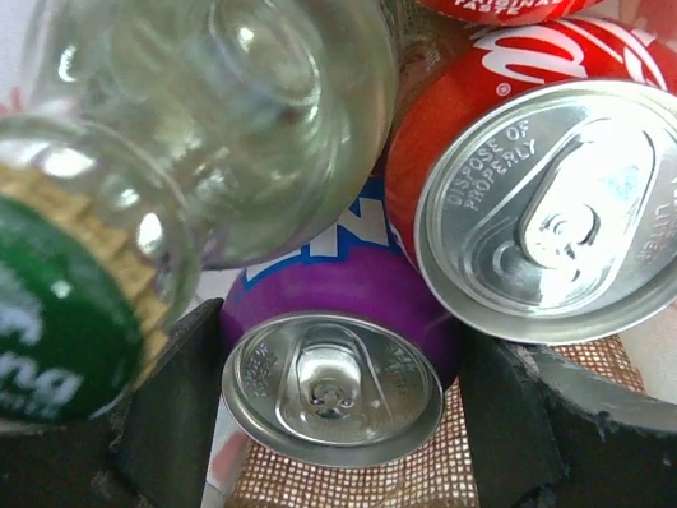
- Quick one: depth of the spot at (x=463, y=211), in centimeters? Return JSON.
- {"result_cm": 8.3}
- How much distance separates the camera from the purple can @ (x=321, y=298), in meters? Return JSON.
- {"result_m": 0.105}
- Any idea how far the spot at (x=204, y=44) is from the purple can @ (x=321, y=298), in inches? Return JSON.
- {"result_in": 2.1}
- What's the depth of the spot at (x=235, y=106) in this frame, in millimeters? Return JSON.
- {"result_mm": 77}
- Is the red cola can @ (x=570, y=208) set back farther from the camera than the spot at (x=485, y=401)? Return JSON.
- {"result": false}
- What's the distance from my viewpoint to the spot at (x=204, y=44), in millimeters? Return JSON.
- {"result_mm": 74}
